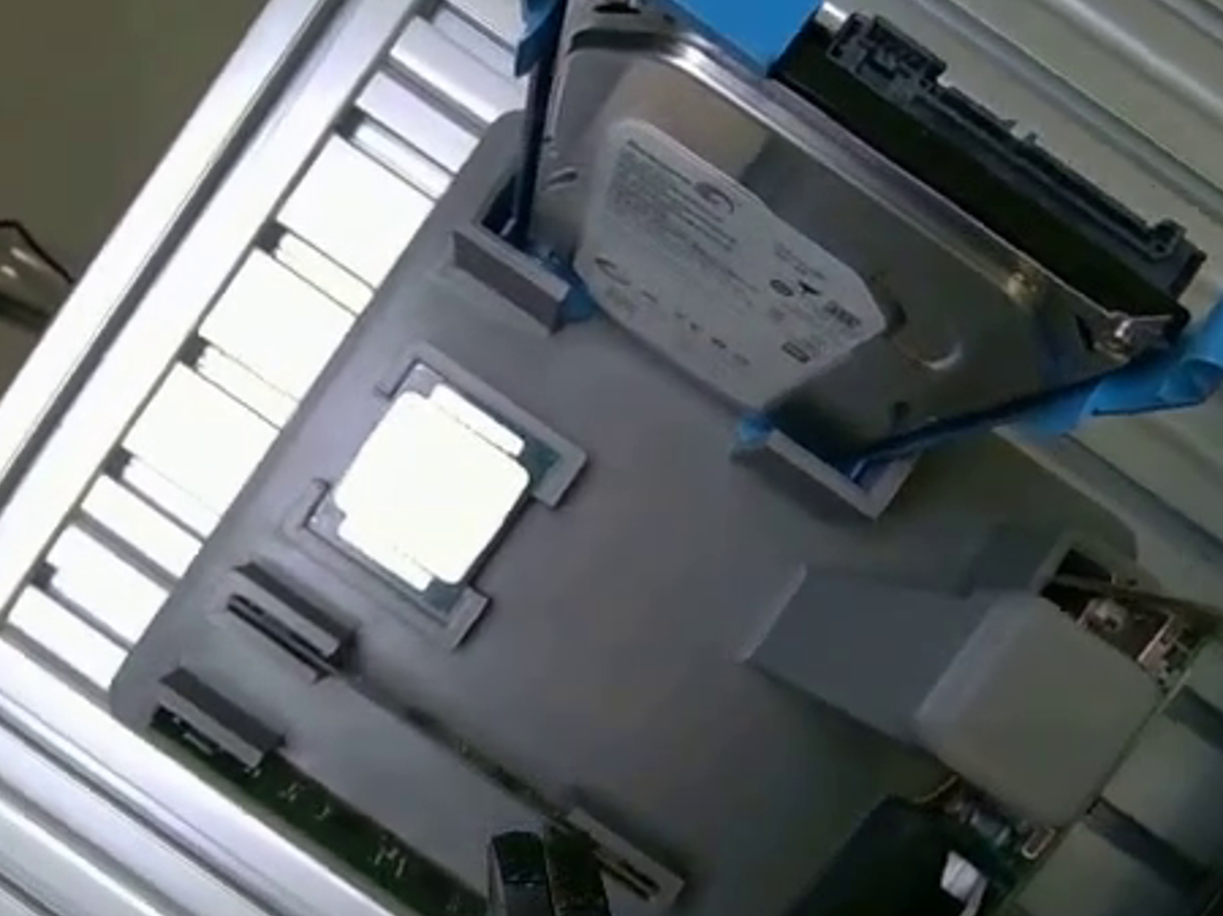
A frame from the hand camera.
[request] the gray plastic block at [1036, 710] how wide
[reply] 2.8 cm
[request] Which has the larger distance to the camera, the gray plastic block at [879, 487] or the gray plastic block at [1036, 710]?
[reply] the gray plastic block at [879, 487]
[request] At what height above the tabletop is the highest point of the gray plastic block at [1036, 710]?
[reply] 14.7 cm
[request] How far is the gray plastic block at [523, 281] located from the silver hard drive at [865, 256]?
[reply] 11.1 cm
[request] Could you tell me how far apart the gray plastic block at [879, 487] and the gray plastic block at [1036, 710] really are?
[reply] 10.8 cm
